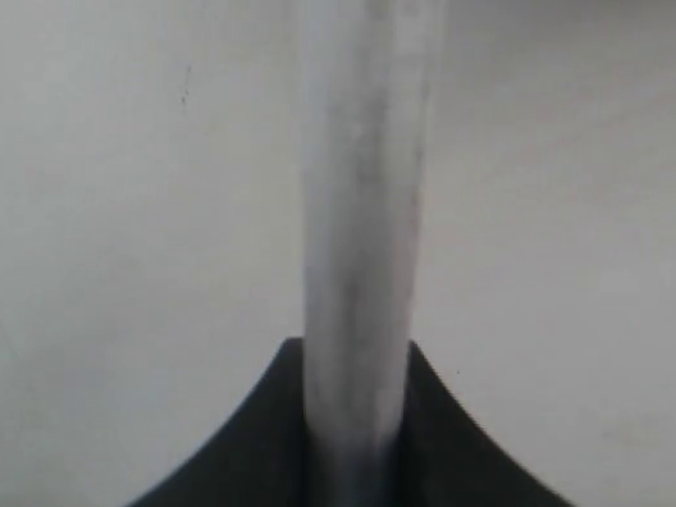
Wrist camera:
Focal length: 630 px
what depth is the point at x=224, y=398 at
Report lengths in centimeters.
That's 38.2cm.
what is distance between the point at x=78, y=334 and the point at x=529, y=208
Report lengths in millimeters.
Roughly 340mm in a straight line.
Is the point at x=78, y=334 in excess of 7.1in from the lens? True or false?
true
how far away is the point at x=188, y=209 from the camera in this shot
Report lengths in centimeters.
It's 35.1cm away.
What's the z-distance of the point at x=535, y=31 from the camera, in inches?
Its depth is about 7.8in.
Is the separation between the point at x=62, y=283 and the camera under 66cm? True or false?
true
